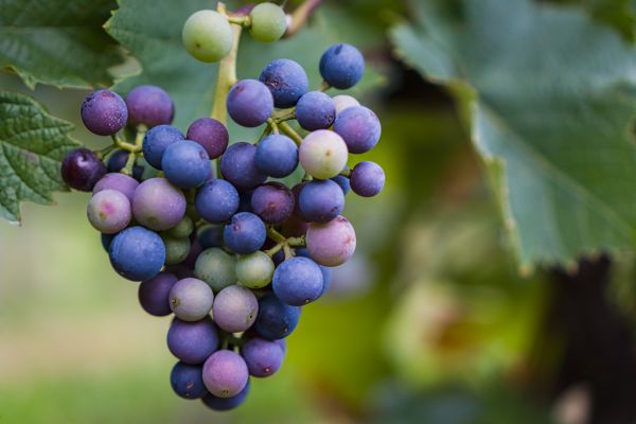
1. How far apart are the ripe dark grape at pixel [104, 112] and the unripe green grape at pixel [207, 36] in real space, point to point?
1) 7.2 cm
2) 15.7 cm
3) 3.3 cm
3
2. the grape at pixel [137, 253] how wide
1.4 cm
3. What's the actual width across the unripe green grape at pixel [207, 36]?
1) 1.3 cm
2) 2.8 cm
1
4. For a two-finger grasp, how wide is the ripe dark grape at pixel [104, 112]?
1.2 cm
